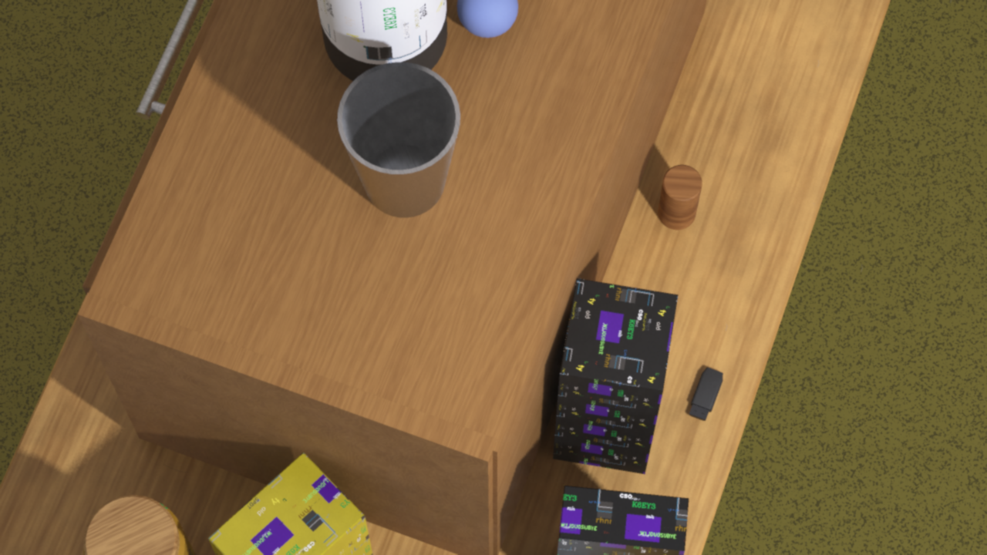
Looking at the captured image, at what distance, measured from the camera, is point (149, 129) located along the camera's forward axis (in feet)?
9.88

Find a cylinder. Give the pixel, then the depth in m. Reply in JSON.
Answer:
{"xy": [679, 196], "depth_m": 1.889}

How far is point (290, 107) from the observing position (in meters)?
1.66

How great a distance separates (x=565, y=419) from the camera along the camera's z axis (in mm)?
1776

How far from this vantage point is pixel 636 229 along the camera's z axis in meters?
1.95

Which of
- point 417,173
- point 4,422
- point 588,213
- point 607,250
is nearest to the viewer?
point 417,173

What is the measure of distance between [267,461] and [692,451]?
33.8cm

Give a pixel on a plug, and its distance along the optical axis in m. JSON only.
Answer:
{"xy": [705, 393], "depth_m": 1.891}

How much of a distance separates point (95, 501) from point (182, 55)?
1.27 metres

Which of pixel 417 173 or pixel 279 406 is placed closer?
pixel 417 173

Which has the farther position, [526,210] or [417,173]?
[526,210]

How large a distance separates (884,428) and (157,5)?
106.9 centimetres

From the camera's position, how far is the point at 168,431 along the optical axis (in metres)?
1.83

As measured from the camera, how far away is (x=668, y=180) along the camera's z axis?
1.89 meters

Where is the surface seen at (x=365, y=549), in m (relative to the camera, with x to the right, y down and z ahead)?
(-0.096, 0.203, 1.779)

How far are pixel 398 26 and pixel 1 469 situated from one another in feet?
4.71

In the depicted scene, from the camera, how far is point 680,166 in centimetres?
189.8

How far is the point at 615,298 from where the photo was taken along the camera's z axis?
169.4 centimetres

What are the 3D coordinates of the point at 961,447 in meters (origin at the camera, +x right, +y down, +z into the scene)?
(0.562, 0.205, 2.865)
